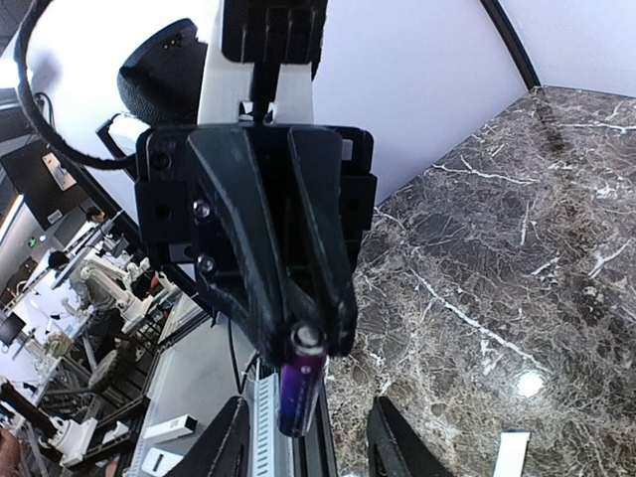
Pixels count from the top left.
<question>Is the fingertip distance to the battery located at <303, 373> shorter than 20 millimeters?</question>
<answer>no</answer>
